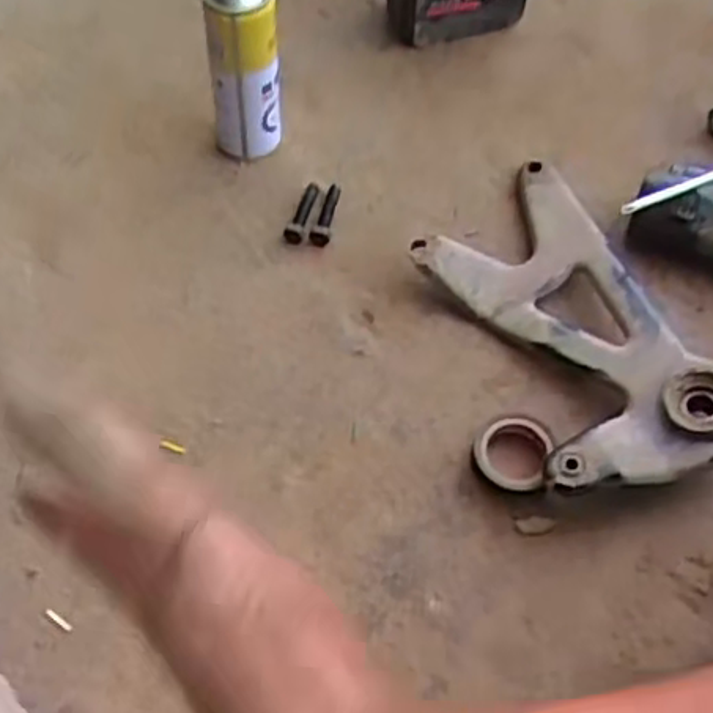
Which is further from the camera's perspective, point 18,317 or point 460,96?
point 460,96

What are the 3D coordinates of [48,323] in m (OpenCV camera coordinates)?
(-0.228, -0.024, 0.696)

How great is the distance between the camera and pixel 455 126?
81.7cm

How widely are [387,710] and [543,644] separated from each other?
37.2cm

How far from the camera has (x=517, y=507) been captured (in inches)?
24.99

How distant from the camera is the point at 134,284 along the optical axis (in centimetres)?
71.7

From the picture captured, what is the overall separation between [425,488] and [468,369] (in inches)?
3.78

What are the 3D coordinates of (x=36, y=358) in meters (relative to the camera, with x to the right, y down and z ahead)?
(-0.229, 0.001, 0.676)

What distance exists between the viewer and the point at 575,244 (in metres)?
0.719

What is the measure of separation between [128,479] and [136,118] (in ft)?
1.156

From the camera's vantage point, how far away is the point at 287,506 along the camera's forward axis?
63.0 cm

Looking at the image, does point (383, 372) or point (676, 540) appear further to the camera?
point (383, 372)

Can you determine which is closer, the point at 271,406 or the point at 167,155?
the point at 271,406

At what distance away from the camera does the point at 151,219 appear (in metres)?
0.759

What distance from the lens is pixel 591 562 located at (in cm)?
61.5

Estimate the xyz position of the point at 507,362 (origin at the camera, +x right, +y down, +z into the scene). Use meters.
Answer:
(0.106, 0.004, 0.687)

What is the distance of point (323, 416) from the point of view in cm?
66.6

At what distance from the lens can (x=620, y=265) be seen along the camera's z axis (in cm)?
72.3

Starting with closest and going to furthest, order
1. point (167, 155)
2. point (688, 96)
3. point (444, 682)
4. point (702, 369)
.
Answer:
point (444, 682) → point (702, 369) → point (167, 155) → point (688, 96)

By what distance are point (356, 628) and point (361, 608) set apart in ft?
0.046

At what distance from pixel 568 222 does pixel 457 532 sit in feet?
0.831

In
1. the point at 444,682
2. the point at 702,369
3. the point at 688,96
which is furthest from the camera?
the point at 688,96

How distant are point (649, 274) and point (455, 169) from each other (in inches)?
7.07
